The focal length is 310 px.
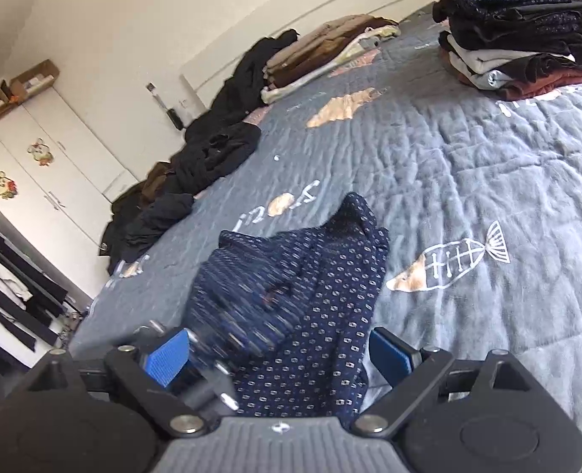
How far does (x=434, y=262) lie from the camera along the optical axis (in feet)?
0.978

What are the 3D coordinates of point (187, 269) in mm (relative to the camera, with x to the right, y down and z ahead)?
(-219, 68, 637)

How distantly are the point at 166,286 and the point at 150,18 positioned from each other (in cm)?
199.4

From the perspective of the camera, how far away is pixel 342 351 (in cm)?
24.1

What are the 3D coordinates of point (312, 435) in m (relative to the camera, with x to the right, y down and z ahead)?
(0.004, 0.036, 0.049)

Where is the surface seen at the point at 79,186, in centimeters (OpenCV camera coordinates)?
(-169.4, -43.2, 210.2)

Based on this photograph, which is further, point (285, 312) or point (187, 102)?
point (187, 102)

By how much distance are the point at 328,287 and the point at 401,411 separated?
258 mm

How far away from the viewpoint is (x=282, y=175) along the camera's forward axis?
69.8cm

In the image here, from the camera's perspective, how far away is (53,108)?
198.6 cm

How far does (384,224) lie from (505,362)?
1.055 feet

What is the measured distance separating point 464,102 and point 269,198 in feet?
1.423

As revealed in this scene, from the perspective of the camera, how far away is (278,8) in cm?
145.8

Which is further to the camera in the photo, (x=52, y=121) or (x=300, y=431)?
(x=52, y=121)

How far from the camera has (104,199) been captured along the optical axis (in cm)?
229.6

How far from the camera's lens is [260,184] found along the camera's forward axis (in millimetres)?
738

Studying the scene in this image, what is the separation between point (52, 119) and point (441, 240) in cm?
291.9

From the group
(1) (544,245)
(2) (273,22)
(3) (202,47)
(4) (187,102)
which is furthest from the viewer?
(4) (187,102)

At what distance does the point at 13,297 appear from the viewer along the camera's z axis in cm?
148.0

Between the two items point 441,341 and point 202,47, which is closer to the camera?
point 441,341

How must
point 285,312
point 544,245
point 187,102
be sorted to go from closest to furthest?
point 544,245 < point 285,312 < point 187,102

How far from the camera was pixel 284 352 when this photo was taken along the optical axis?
282mm

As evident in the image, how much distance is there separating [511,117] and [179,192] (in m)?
0.959
